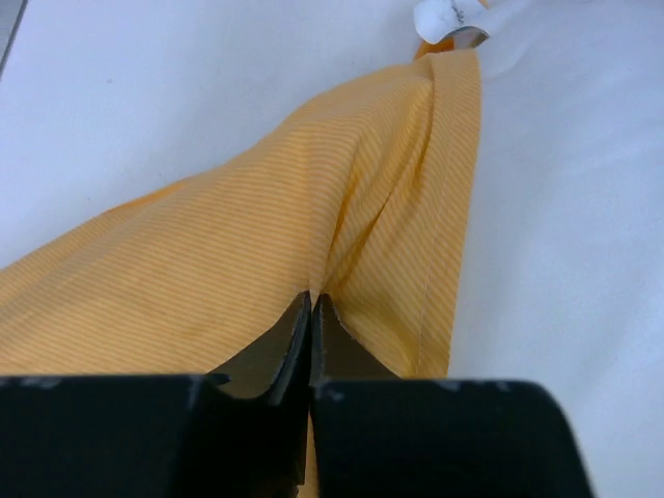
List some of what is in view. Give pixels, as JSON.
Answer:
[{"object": "pillowcase", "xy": [259, 239]}, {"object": "pillow", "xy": [560, 259]}]

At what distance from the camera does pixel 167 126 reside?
324 millimetres

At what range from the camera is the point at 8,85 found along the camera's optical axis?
0.34 m

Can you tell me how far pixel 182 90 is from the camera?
0.32m

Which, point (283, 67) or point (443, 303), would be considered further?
point (283, 67)

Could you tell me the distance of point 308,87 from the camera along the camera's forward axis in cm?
30.7

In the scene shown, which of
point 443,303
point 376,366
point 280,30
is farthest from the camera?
point 280,30

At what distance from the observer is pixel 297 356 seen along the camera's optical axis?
0.09 m

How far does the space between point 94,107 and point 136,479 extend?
0.38 meters

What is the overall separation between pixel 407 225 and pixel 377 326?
0.04 metres

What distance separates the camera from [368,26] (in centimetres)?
29.8

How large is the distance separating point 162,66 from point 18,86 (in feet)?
0.44

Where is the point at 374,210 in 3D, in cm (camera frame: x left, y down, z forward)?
(-1.7, -1.7, 16.3)

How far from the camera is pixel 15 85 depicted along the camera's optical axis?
0.34 metres

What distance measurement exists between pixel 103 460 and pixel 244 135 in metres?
0.31

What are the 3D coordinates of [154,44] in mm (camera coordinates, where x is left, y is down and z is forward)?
(143, -168, 321)

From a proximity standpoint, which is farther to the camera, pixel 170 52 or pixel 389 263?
pixel 170 52

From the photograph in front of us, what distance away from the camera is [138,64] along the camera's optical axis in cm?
32.4
